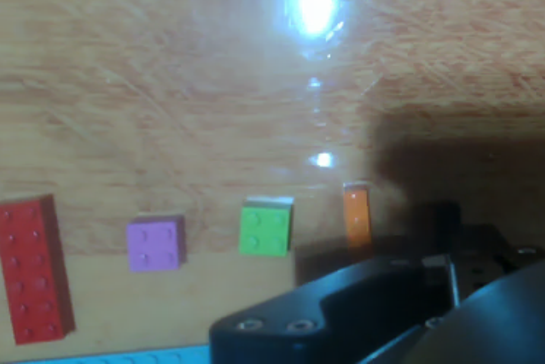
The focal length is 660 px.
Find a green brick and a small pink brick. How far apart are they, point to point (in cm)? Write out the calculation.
Green brick: at (265, 218), depth ≈ 22.4 cm
Small pink brick: at (154, 231), depth ≈ 22.1 cm
Offset in the image plane ≈ 3.6 cm
Depth offset = 22.4 − 22.1 = 0.3 cm
Straight-line distance = √(offset in the image plane² + depth offset²) = √(3.6² + 0.3²) = 3.6 cm
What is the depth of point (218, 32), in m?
0.227
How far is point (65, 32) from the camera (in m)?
0.225
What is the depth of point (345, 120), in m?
0.230
